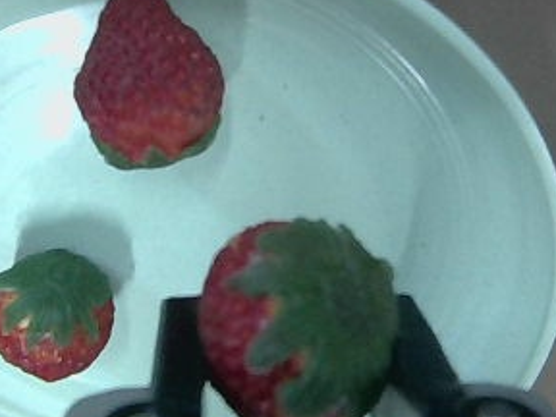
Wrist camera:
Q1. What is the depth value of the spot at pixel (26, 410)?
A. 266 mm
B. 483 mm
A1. A. 266 mm

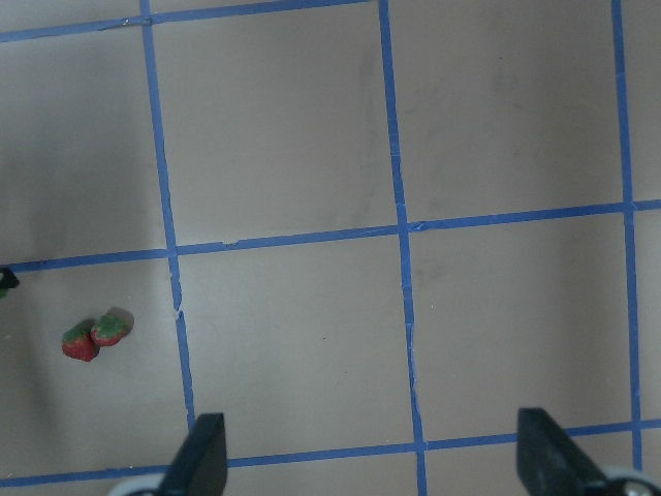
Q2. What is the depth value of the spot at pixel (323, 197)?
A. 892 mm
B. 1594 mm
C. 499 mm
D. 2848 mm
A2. C. 499 mm

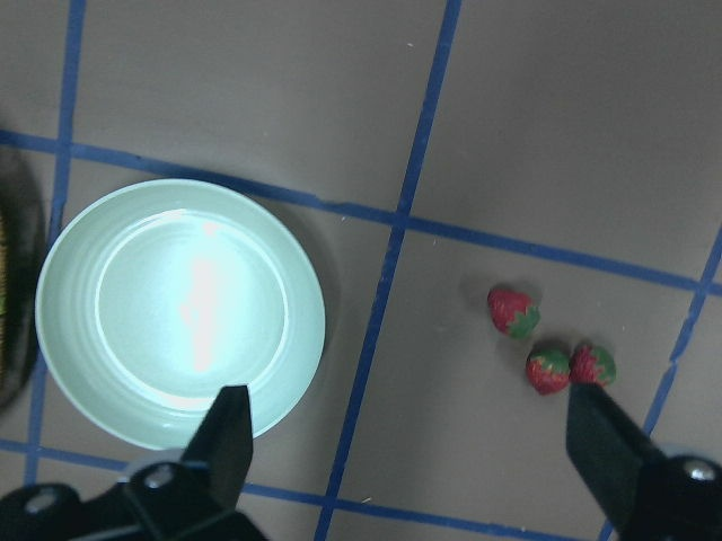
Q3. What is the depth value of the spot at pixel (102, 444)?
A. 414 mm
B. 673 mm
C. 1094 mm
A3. A. 414 mm

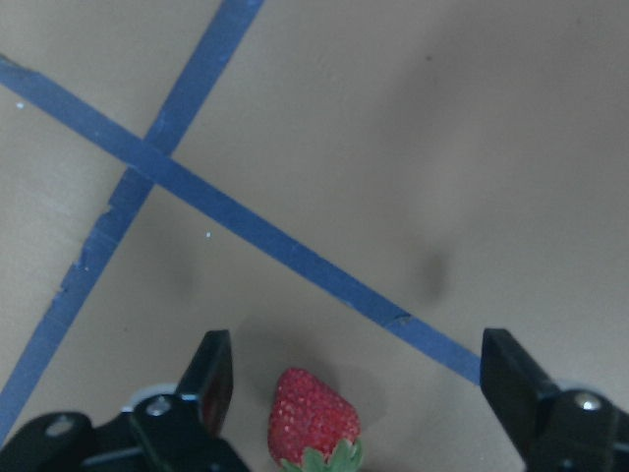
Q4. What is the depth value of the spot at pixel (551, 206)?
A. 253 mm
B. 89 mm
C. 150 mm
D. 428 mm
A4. C. 150 mm

